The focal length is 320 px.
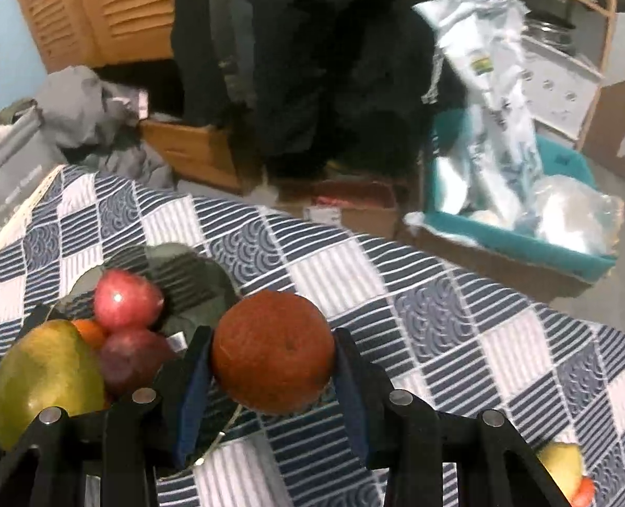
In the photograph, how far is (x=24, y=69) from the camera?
24.28 inches

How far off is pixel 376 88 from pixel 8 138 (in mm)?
644

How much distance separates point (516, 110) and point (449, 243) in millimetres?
270

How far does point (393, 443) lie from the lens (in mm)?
67

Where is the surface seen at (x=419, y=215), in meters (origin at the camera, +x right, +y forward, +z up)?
(0.155, 0.444, 0.054)

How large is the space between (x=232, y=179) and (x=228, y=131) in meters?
0.15

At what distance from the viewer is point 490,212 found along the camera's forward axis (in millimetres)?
436

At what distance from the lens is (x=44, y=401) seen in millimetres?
90

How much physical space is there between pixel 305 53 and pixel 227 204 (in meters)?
0.24

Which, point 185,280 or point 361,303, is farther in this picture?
point 185,280

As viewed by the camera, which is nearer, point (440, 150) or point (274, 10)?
point (274, 10)

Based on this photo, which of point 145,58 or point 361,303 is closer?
point 361,303

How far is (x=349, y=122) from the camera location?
1.791 ft

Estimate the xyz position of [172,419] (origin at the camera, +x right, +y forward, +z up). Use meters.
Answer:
(-0.034, 0.067, -0.042)

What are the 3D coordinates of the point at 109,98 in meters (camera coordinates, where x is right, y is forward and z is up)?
(-0.533, 0.671, 0.428)

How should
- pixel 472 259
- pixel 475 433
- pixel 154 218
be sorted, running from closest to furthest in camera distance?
pixel 475 433 < pixel 154 218 < pixel 472 259

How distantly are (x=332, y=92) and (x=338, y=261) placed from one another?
0.33 m

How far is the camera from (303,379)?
9.6cm

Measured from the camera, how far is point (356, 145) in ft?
1.94

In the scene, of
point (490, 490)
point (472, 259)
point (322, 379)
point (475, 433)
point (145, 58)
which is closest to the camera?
point (490, 490)

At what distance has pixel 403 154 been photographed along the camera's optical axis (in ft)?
1.87

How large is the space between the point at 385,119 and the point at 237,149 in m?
0.41

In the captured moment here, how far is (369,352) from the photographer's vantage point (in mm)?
264
